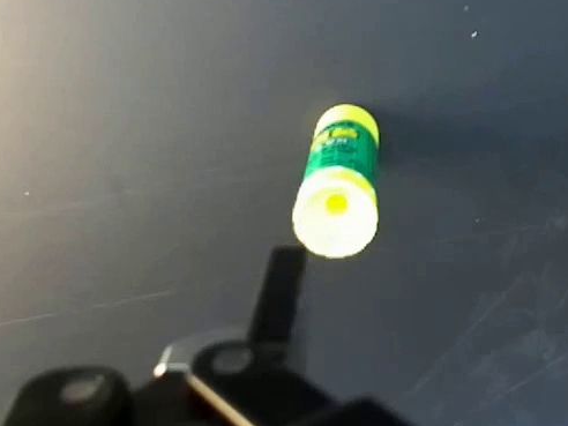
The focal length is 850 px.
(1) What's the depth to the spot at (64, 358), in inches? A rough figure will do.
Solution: Somewhere near 19 inches.
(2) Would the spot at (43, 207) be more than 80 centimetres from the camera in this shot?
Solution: No.
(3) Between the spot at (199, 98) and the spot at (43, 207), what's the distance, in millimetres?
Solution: Somewhere around 102 millimetres.
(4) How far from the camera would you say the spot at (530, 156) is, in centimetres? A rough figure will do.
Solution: Roughly 41 centimetres from the viewpoint.
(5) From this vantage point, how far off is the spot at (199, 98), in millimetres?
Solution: Estimated at 420 millimetres.
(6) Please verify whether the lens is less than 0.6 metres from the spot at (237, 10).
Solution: Yes.
